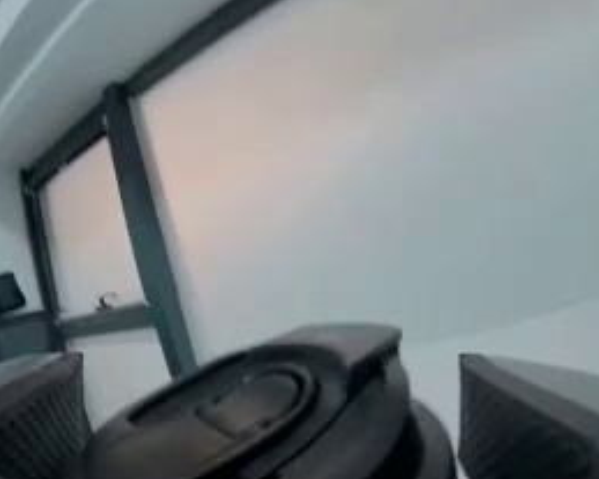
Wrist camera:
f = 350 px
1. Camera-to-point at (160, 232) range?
It's 47.7 inches away.
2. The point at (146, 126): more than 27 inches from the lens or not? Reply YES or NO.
YES
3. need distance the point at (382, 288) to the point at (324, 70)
Roughly 24.4 inches.
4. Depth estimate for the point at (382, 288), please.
Maybe 36.4 inches.
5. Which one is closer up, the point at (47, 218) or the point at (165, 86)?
The point at (165, 86) is closest.
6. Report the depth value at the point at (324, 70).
Depth: 36.1 inches.
